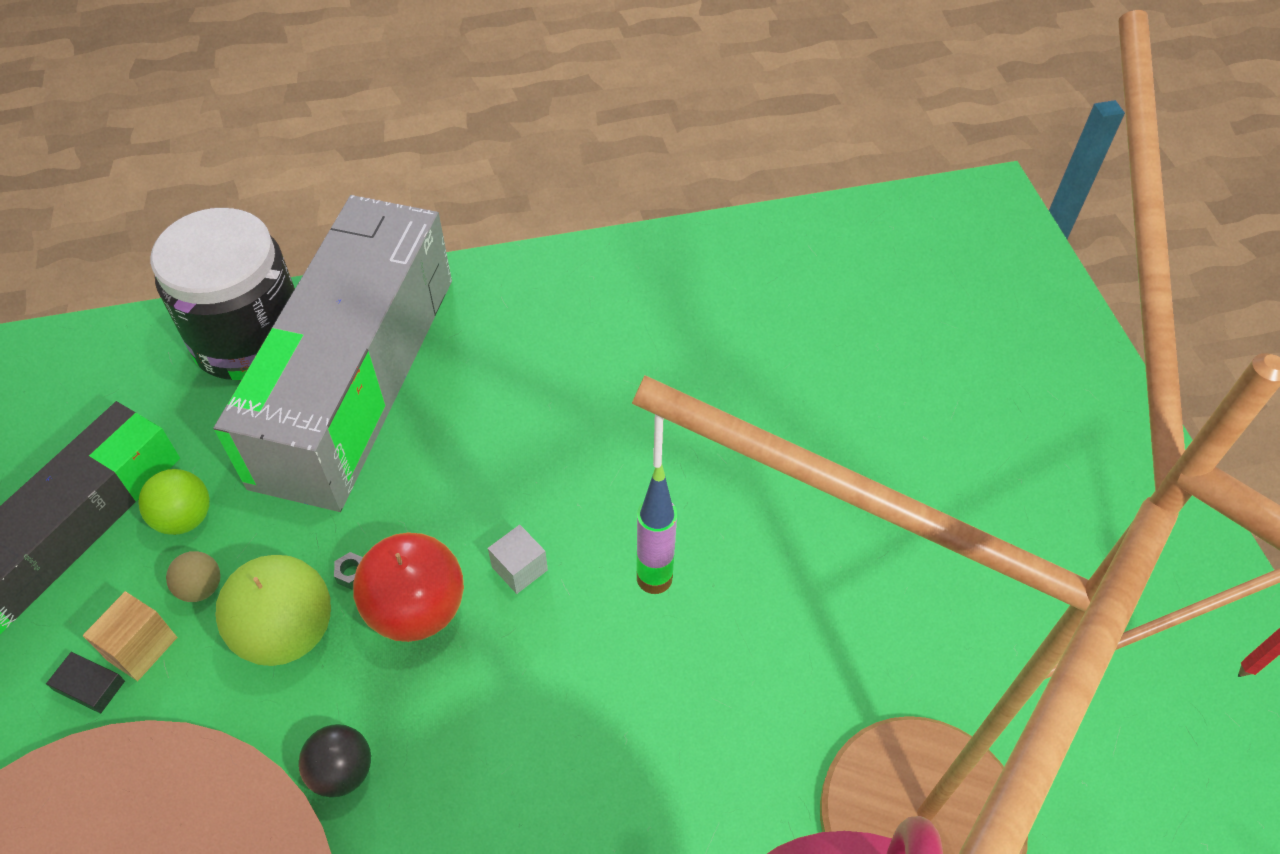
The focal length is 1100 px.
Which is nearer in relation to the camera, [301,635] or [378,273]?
[301,635]

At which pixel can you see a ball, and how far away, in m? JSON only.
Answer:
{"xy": [174, 501], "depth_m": 0.700}

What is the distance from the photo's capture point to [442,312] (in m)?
0.843

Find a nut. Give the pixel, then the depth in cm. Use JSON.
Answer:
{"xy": [342, 566], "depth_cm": 71.0}

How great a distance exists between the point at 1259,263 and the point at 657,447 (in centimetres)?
199.5

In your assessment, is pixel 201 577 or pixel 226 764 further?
pixel 201 577

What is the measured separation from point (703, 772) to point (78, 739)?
362 mm

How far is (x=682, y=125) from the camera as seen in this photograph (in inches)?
87.76

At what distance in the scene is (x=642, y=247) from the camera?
884 millimetres

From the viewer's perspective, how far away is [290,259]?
2.009 metres

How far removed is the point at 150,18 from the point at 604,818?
7.747 ft

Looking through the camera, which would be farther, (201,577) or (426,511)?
(426,511)

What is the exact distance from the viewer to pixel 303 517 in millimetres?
739

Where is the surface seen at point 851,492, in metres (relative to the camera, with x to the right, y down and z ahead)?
(0.074, 0.023, 0.385)

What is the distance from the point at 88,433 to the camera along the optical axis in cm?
73.0

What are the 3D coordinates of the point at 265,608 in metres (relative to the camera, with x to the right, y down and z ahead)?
(-0.216, 0.105, 0.636)

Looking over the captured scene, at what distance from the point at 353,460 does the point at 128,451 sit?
0.472ft

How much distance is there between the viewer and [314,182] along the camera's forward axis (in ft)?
6.974

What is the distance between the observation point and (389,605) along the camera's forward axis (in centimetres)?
64.4
